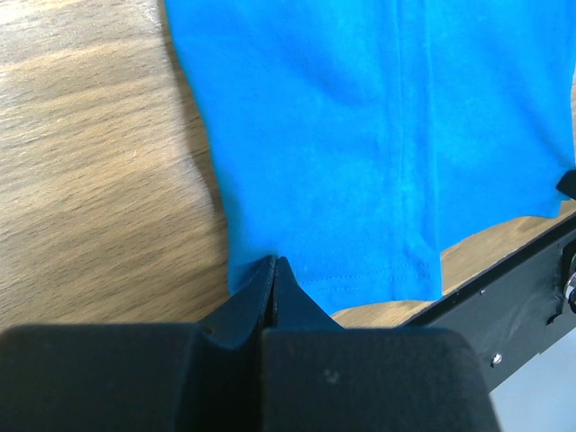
The spot at x=435, y=198 lies at roughly 6.7 in from the camera.
The spot at x=387, y=121 lies at roughly 5.9 in from the camera.
The spot at x=380, y=174 lies at roughly 6.2 in from the camera.
The spot at x=487, y=185 lies at roughly 7.5 in from the camera.
The spot at x=279, y=51 lies at roughly 4.8 in from the camera.
The spot at x=386, y=255 lies at roughly 6.7 in from the camera.
In this image, the depth of the spot at x=130, y=93 is roughly 4.2 in.
Measured point to point, the spot at x=279, y=51 and the spot at x=435, y=198 are 4.0 in apart.
